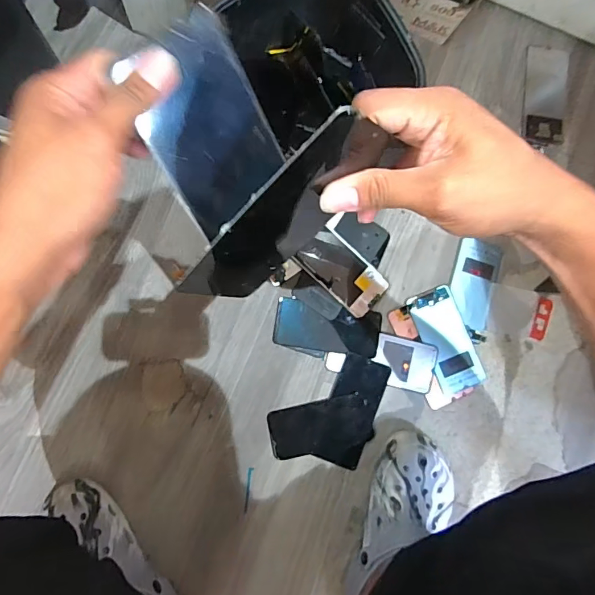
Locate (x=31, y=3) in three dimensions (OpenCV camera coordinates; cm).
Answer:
(-39.1, -43.3, 59.6)

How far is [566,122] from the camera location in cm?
75.3

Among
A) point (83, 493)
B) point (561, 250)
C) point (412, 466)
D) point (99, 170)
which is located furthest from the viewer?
point (412, 466)

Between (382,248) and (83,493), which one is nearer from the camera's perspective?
(83,493)

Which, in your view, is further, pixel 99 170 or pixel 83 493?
pixel 83 493

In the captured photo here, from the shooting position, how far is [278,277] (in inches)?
25.74

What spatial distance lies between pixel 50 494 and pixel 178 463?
169mm

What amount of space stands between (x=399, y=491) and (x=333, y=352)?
0.20 metres

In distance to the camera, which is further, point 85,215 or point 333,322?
point 333,322

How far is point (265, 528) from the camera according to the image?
25.17 inches

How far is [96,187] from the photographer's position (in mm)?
215

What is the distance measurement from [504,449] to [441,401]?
0.12 meters

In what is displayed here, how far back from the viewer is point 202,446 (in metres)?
0.63

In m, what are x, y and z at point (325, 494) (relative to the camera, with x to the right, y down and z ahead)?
(0.037, 0.278, 0.653)

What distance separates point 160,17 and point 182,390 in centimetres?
50.5

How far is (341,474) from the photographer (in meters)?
0.66

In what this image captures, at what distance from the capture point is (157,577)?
0.58 m

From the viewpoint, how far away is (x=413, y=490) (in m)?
0.62

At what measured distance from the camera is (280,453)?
64.3cm

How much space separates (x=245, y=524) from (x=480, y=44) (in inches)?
32.16

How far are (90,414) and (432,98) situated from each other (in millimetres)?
578

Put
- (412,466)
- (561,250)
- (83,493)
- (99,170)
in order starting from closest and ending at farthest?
(99,170)
(561,250)
(83,493)
(412,466)

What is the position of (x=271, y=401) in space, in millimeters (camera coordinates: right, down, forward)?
(-40, 149, 649)
